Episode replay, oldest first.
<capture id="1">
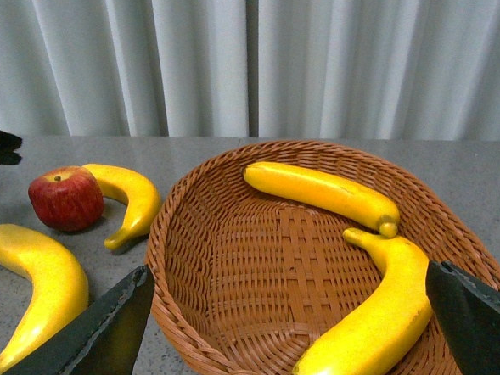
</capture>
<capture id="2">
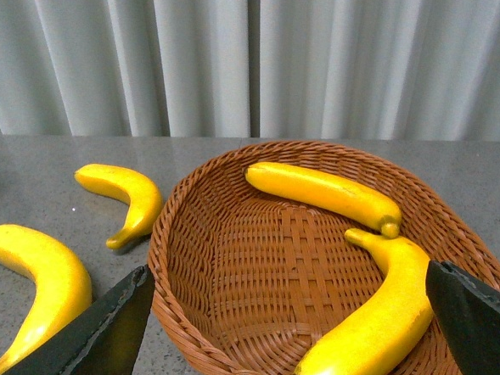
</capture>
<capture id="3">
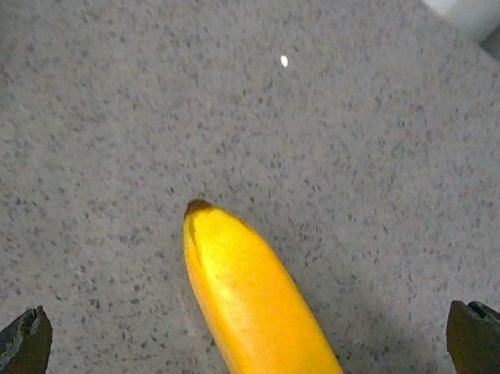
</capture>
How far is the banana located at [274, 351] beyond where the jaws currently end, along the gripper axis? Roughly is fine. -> About 4 centimeters
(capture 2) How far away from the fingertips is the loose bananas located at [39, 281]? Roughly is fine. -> About 24 centimeters
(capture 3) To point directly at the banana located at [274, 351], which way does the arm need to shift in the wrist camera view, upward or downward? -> Down
